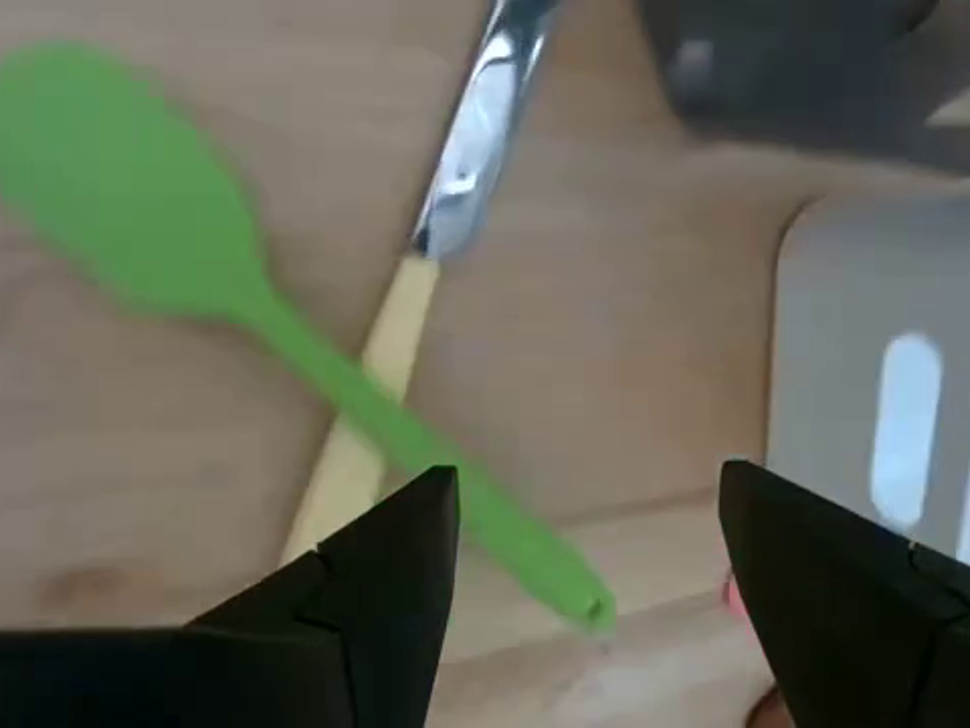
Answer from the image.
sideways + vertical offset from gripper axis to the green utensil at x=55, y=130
10.9 centimetres left; 5.7 centimetres up
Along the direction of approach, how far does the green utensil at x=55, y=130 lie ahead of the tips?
Approx. 4.9 centimetres
